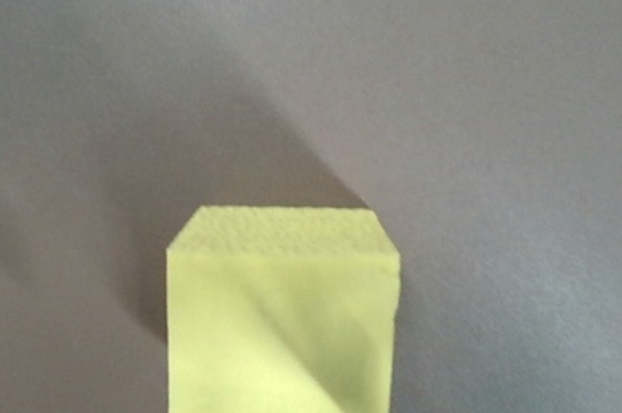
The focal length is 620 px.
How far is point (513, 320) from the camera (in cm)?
21.9
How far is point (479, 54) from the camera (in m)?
0.20
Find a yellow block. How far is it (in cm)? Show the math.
Location: (280, 293)
Edges: (169, 338), (392, 342)
Span in pixels = √((392 − 169)² + (342 − 338)²) = 223 px
True span ≈ 5.9 cm
Distance from the camera = focal length × true span ÷ span in pixels = 620 × 5.9 ÷ 223 = 16.4 cm
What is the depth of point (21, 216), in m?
0.22
